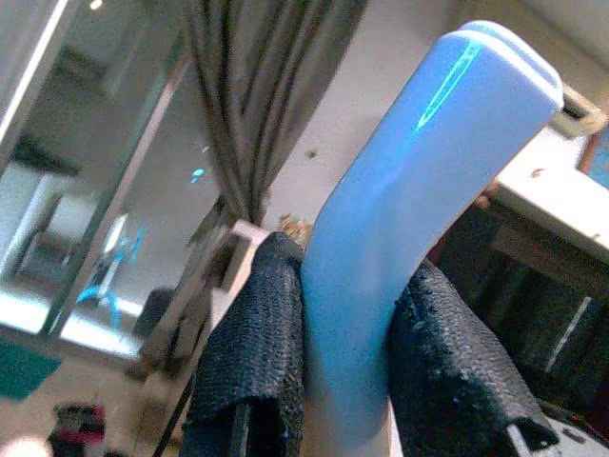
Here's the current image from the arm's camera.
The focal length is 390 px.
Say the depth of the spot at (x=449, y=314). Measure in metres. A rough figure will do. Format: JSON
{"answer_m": 0.06}
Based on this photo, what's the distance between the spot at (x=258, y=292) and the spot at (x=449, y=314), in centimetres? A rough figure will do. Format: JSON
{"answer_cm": 3}
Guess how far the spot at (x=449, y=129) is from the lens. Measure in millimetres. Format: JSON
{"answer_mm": 67}
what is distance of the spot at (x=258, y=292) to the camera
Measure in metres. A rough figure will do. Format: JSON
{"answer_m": 0.07}
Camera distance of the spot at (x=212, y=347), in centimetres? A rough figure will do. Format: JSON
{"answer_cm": 6}
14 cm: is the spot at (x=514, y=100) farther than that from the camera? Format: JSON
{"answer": false}
